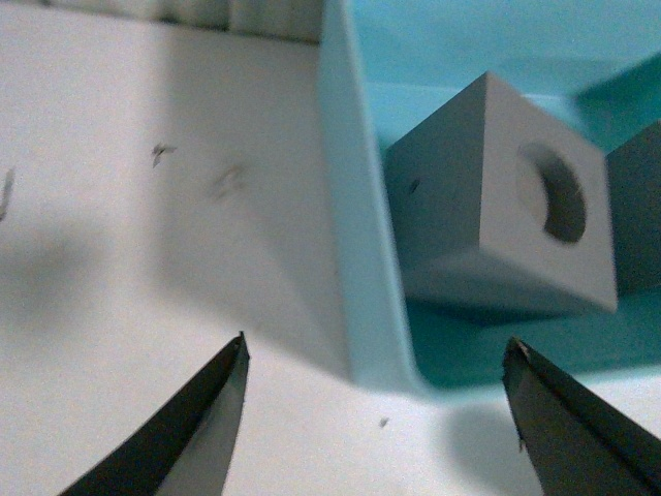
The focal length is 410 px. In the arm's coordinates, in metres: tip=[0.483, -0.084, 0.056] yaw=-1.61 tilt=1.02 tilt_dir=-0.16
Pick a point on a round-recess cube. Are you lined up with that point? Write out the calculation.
Round-recess cube: pixel (496, 207)
Going straight down, the gripper lands at: (288, 409)
Offset right in the picture ≈ 0.073 m
Offset up in the picture ≈ 0.075 m
Picture right, in the arm's axes = (cos(yaw), sin(yaw)) = (cos(-1.61), sin(-1.61)) = (-0.039, -0.999)
Picture up, in the arm's axes = (-sin(yaw), cos(yaw)) = (0.999, -0.039)
Move = offset right · picture right + offset up · picture up = 0.073 · (-0.039, -0.999) + 0.075 · (0.999, -0.039) = (0.072, -0.076) m
New position = tip + move = (0.483, -0.084) + (0.072, -0.076) = (0.555, -0.160) m
Length of the move = √(0.072² + (-0.076)²) = 0.105 m
Lined up (within 0.02 m)? 0.105 ≥ 0.02, so no
